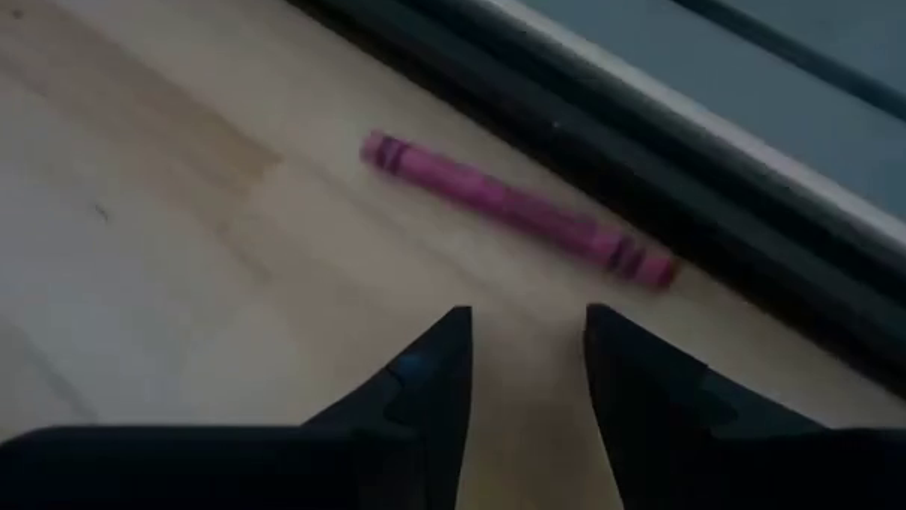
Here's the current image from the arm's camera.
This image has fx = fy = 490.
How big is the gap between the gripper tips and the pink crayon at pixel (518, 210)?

31 millimetres

